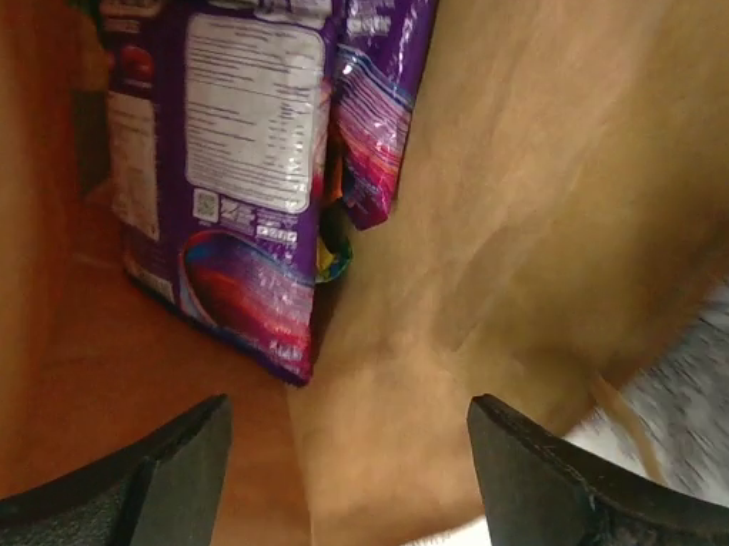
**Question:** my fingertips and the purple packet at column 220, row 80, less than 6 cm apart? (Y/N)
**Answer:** N

